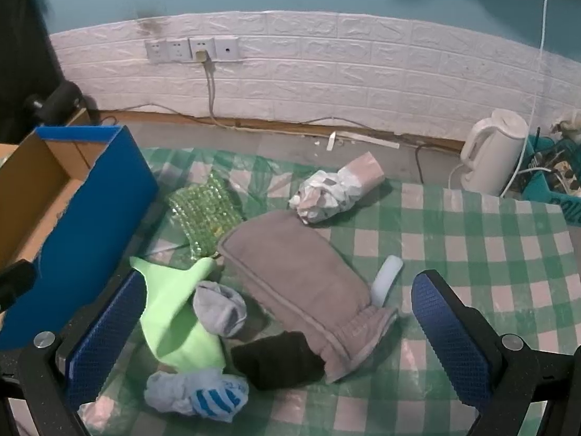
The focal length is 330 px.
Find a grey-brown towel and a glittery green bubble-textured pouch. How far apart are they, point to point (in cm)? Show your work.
Grey-brown towel: at (290, 269), depth ≈ 31.4 cm
Glittery green bubble-textured pouch: at (205, 212), depth ≈ 38.7 cm
Offset in the image plane ≈ 11.1 cm
Depth offset = 38.7 - 31.4 = 7.3 cm
Total distance = sqrt(offset in the image plane^2 + depth offset^2) = sqrt(11.1^2 + 7.3^2) = 13.3 cm
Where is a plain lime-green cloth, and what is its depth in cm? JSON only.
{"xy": [179, 340], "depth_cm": 29.2}
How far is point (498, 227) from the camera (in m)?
0.361
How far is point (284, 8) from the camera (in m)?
0.778
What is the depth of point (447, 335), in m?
0.077
